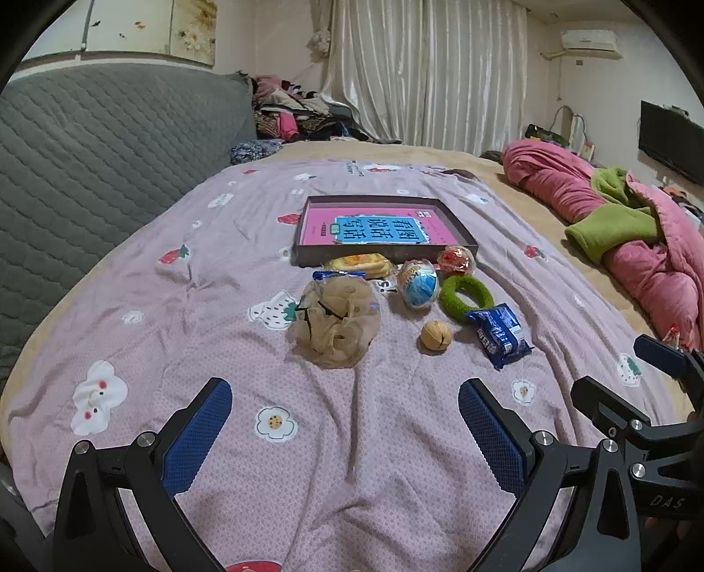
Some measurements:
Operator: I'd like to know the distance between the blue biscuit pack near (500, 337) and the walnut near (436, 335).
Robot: approximately 0.071 m
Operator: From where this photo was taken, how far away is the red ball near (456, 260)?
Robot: approximately 0.351 m
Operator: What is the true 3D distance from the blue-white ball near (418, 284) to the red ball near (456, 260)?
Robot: approximately 0.093 m
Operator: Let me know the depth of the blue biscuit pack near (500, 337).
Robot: approximately 0.250 m
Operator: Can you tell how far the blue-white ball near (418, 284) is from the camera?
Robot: approximately 0.301 m
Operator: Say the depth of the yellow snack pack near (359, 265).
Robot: approximately 0.376 m
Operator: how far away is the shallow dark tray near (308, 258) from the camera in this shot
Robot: approximately 0.413 m
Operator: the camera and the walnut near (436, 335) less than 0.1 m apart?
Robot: no
